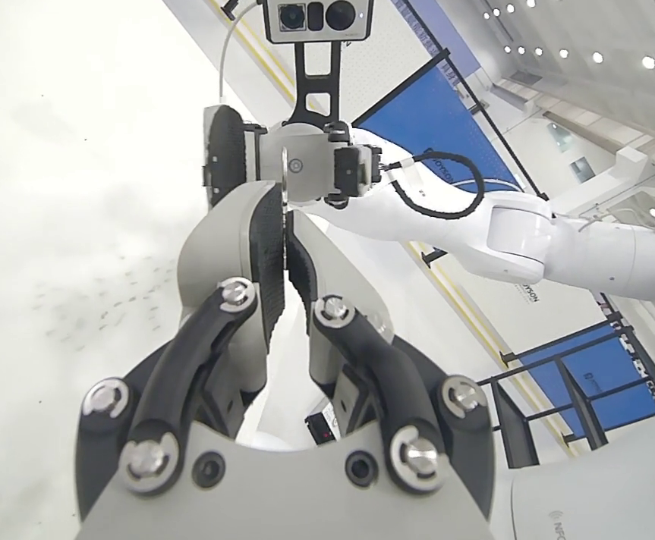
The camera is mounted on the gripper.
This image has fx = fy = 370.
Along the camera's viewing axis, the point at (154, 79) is 47.5 centimetres out.
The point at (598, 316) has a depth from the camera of 371.0 centimetres.
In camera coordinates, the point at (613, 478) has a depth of 36.0 centimetres.
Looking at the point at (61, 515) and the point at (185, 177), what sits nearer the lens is the point at (61, 515).
